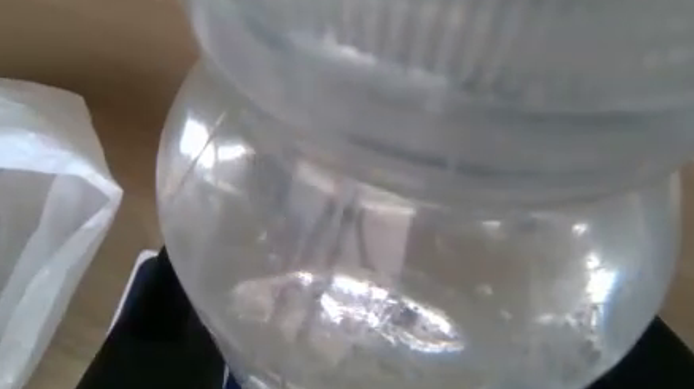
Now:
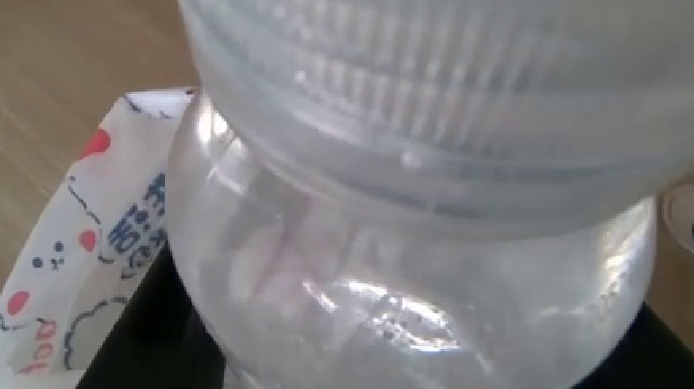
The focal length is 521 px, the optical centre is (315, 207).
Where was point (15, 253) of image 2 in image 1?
out of view
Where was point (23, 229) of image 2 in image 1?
out of view
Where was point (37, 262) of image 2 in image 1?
out of view
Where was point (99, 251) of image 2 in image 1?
out of view
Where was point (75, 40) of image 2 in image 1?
out of view
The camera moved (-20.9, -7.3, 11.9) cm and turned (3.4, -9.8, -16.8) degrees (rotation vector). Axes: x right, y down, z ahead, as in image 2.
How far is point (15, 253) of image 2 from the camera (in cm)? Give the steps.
In image 1: out of view, so can't triangulate
Depth ≈ 33.0 cm
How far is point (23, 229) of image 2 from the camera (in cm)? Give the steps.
In image 1: out of view, so can't triangulate
Depth ≈ 33.9 cm
